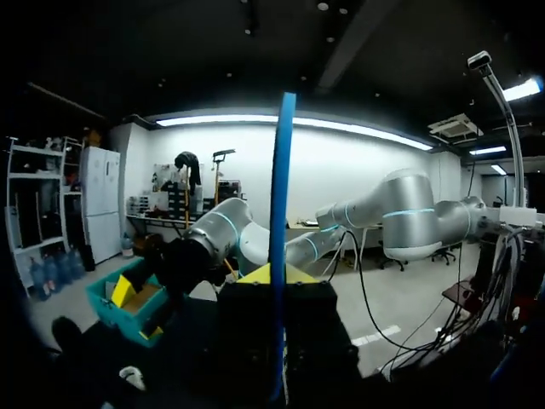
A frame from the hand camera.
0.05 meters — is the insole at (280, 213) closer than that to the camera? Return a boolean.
false
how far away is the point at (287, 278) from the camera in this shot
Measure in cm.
9.4 centimeters
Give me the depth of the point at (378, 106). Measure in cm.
290.4 centimeters
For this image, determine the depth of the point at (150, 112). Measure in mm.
2763 millimeters
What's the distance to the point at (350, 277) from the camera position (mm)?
2401 millimeters
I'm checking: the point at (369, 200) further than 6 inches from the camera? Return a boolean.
true
